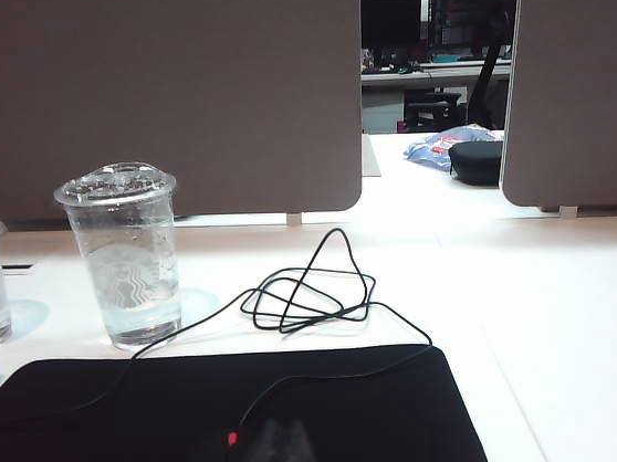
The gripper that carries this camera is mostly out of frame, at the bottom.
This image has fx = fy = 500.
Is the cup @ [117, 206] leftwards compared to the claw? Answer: yes
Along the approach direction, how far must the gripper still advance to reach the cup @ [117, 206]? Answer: approx. 28.9 cm
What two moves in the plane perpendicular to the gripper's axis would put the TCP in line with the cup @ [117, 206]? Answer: 16.6 cm left, 9.7 cm down
